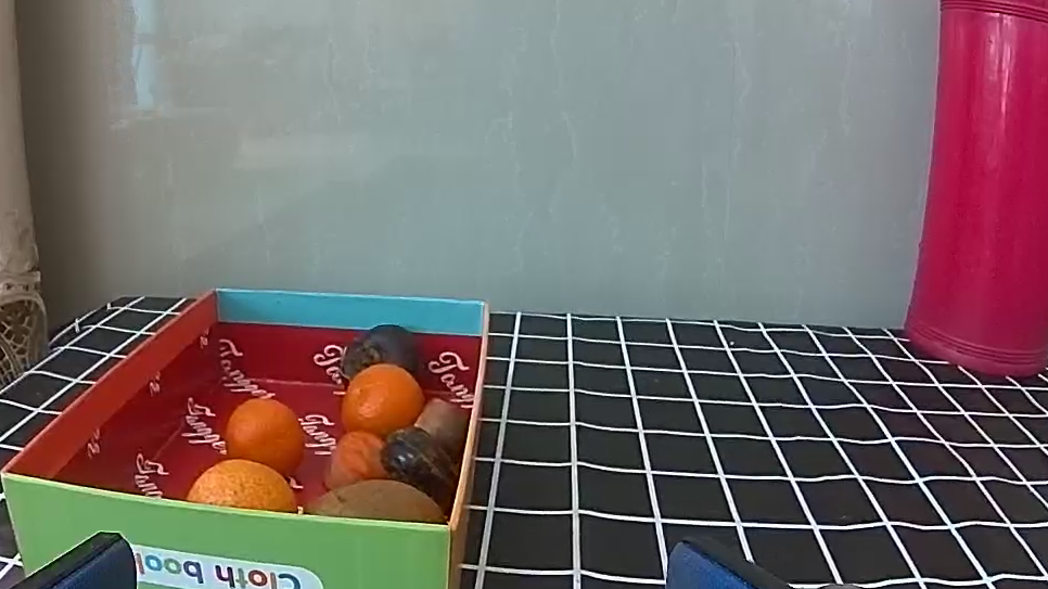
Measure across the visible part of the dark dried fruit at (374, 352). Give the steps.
True span ≈ 4.4 cm
Edge pixels: (342, 353), (419, 351)
Span in pixels = √((419 − 342)² + (353 − 351)²) = 77 px
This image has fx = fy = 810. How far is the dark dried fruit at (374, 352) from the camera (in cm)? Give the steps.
Depth = focal length × true span / span in pixels = 810 × 4.4 / 77 = 46.3 cm
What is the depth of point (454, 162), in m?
0.65
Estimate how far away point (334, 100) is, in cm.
65.0
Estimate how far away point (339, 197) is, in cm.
67.6
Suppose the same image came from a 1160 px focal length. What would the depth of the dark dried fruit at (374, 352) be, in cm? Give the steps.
Depth = focal length × true span / span in pixels = 1160 × 4.4 / 77 = 66.3 cm
